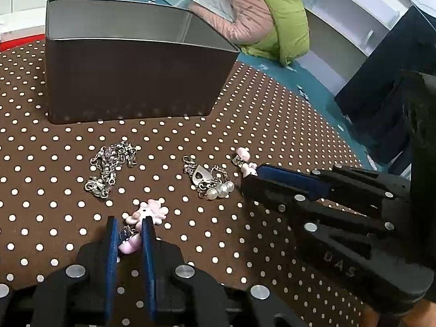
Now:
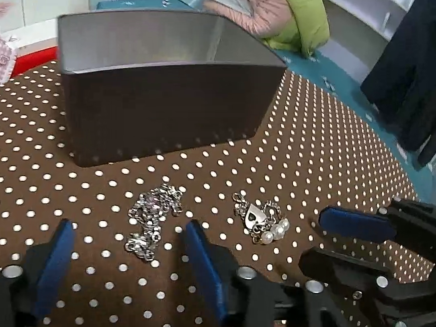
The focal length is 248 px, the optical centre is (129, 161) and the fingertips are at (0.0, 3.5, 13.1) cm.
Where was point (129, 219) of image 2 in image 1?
[90, 166]
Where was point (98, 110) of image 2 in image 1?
[72, 73]
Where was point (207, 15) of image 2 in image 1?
[183, 10]
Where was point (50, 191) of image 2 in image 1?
[25, 141]
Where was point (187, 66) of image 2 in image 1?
[154, 43]
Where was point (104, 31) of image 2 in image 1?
[88, 14]
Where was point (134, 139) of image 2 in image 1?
[102, 101]
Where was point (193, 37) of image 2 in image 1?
[165, 25]
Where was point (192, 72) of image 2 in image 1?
[157, 47]
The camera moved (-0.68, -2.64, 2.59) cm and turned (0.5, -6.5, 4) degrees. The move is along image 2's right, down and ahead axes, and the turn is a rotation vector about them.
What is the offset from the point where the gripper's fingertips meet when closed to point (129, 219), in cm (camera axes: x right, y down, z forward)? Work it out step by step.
In image 1: (90, 166)
Lens distortion: small
Corrected for the turn = (90, 166) rotated by (-0.5, 6.5, -4) degrees = (119, 170)
Shift in y = 170 − 219 = -49 px
Pixels from centre = 170 − 161 = 9 px
Depth = (focal length × move down − pixels from centre × move ahead) ÷ shift = (248 × (-2.64) − 9 × 2.59) ÷ (-49) = (-654.72 − 23.31) ÷ (-49) = -678.03 ÷ (-49) = 13.8 cm
Right of the camera = (x − centre x) × depth ÷ focal length = (129 − 129) × 13.8 ÷ 248 = 0.0 cm
Down from the camera = (y − centre y) × depth ÷ focal length = (219 − 161) × 13.8 ÷ 248 = 3.2 cm
From the fingertips = (right, down, depth) − fingertips = (0.0, 3.2, 13.8) − (0.0, 3.5, 13.1) = (0.0, -0.3, 0.7) cm
Would the fingertips close on that exact spot? maybe
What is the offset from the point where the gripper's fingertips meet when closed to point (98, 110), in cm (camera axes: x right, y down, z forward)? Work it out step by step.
In image 1: (72, 73)
Lens distortion: too large to triangulate
Depth by eye ≈ 12.3 cm
Right of the camera = (x − centre x) × depth ÷ focal length = (98 − 129) × 12.3 ÷ 248 = -1.5 cm
Down from the camera = (y − centre y) × depth ÷ focal length = (110 − 161) × 12.3 ÷ 248 = -2.5 cm
From the fingertips = (right, down, depth) − fingertips = (-1.5, -2.5, 12.3) − (0.0, 3.5, 13.1) = (-1.5, -6.0, -0.8) cm
Would the fingertips close on that exact spot? no
